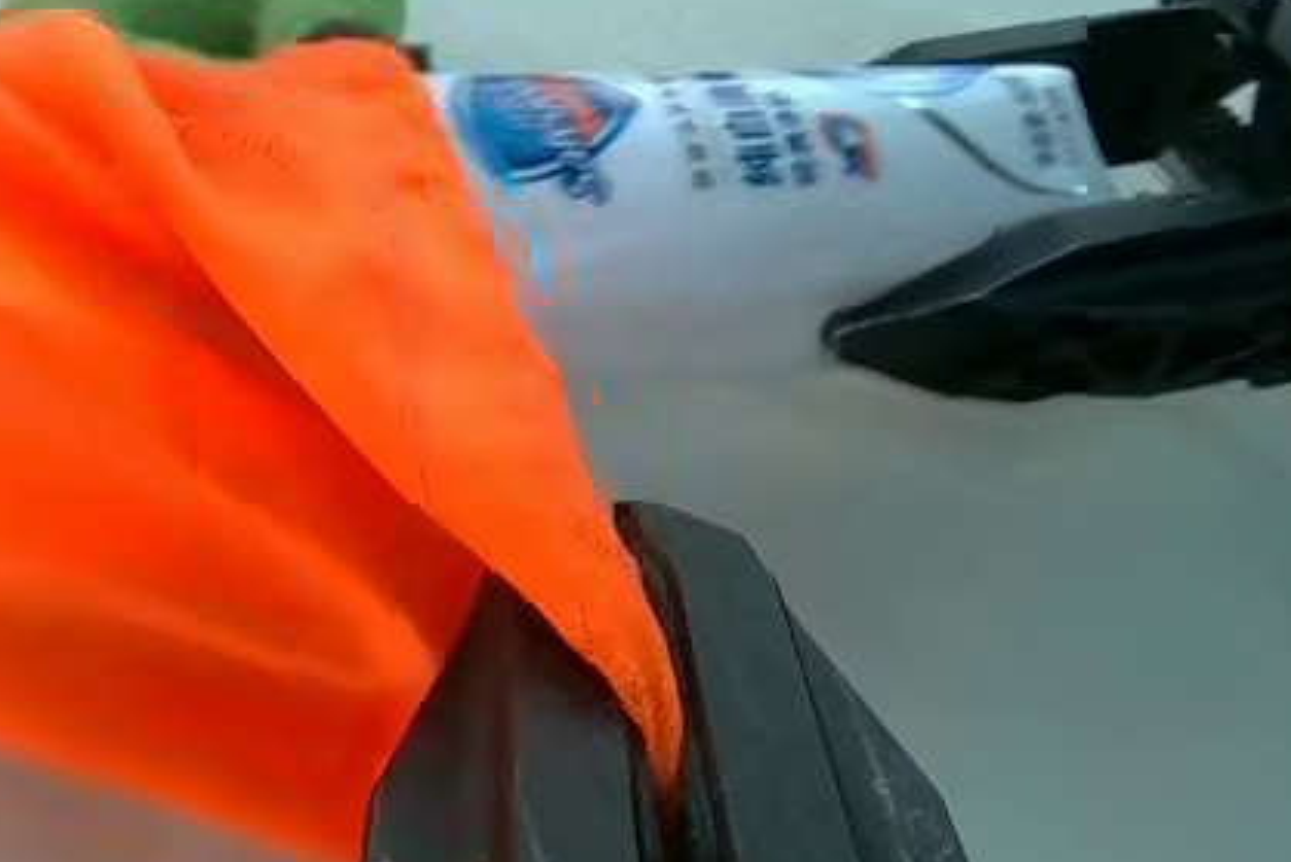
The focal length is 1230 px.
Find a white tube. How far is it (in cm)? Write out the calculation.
Position in the image: (690, 220)
Edges: (772, 76), (777, 370)
Span in the image = √((777 − 772)² + (370 − 76)²) = 294 px
True span ≈ 3.7 cm
Distance = focal length × true span / span in the image = 1230 × 3.7 / 294 = 15.5 cm
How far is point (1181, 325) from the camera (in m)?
0.15
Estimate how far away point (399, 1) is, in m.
0.21
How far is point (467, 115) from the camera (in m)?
0.14
